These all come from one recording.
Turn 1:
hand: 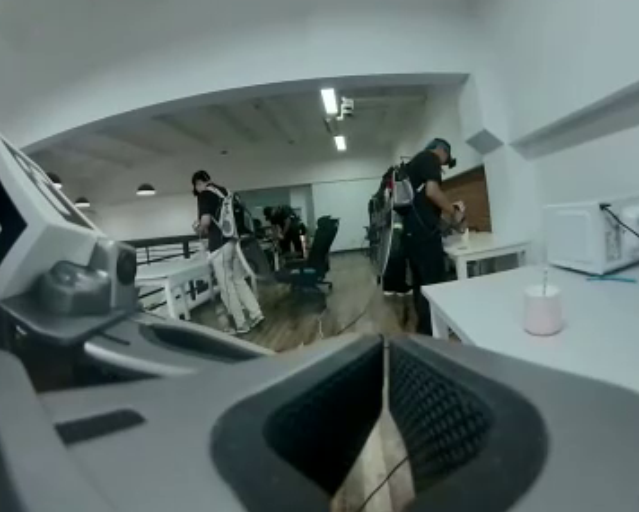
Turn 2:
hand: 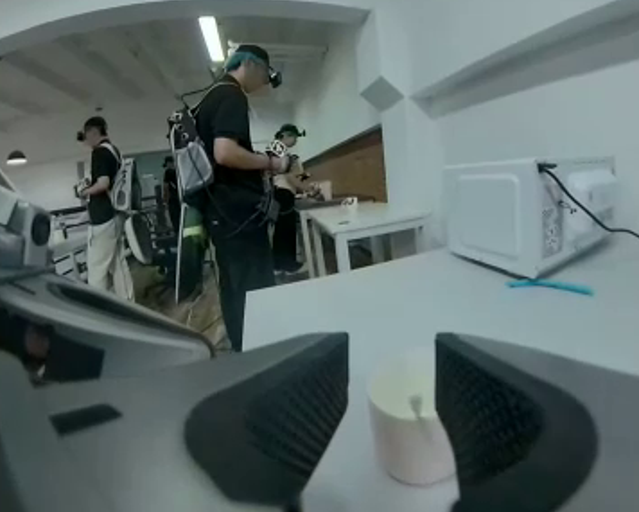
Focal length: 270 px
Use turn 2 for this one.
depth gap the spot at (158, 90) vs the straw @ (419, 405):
13.1 ft
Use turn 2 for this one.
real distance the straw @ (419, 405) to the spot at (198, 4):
6.5 ft
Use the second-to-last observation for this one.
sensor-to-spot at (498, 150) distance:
5.5 ft
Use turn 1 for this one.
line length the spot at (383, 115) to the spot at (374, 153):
2.4 ft
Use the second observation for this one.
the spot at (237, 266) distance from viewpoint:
4.0 ft
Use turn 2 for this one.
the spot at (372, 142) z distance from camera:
7.9 ft
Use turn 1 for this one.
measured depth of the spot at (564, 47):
2.5 ft
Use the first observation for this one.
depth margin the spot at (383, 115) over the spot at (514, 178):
8.9 ft
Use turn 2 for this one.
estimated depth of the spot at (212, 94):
3.4 ft
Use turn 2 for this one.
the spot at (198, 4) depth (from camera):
3.8 ft
